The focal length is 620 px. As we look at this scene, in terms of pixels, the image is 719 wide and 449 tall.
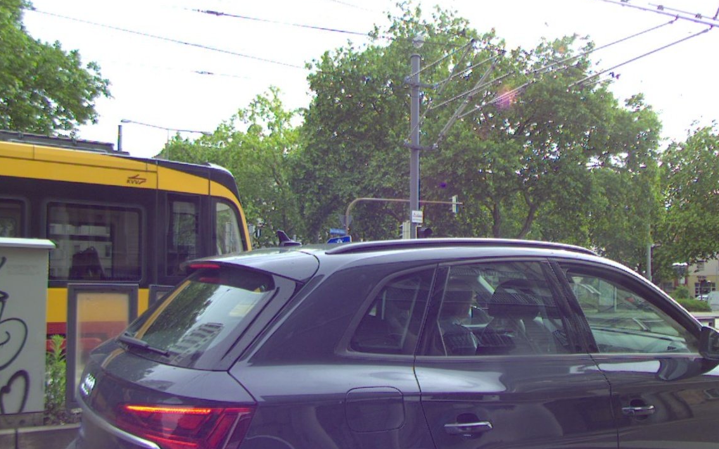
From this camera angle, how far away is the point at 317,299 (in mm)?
2214

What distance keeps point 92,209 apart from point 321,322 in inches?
443

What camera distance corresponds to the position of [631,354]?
2.91m

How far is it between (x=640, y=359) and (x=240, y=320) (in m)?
1.98

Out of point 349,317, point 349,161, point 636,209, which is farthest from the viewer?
point 349,161

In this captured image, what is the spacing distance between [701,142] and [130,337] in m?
80.1

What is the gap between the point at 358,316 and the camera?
2239 mm

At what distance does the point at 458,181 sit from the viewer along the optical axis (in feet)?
129

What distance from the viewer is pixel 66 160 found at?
981 centimetres

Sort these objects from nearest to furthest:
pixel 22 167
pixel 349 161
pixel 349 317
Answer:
pixel 349 317
pixel 22 167
pixel 349 161

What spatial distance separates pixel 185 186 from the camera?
10770mm

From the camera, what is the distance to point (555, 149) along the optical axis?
1474 inches

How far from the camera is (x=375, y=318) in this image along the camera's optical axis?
2.49 metres

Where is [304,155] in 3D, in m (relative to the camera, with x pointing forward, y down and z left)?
(45.31, -4.72, 3.94)

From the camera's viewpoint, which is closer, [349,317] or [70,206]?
[349,317]

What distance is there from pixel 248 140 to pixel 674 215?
50747mm

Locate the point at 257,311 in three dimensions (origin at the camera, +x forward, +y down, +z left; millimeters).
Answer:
(2018, 276, 332)

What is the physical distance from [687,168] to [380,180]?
49.3 metres

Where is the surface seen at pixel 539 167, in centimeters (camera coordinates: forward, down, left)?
(3769, -323, -1076)

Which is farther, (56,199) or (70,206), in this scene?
(70,206)

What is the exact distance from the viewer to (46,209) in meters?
9.54

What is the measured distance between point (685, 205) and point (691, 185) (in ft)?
9.05
